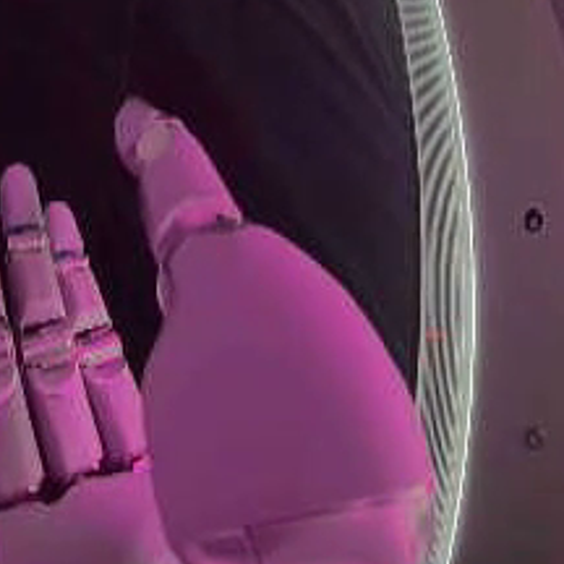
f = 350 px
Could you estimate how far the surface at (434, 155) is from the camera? The camera is 1446 mm from the surface at (434, 155).
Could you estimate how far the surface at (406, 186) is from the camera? The camera is 1316 mm from the surface at (406, 186).
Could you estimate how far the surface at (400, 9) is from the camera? The camera is 1585 mm from the surface at (400, 9).
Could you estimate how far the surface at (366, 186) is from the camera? The camera is 1105 mm from the surface at (366, 186).
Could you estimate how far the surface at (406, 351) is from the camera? The camera is 1231 mm from the surface at (406, 351).
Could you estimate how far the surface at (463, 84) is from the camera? The camera is 1476 mm from the surface at (463, 84).
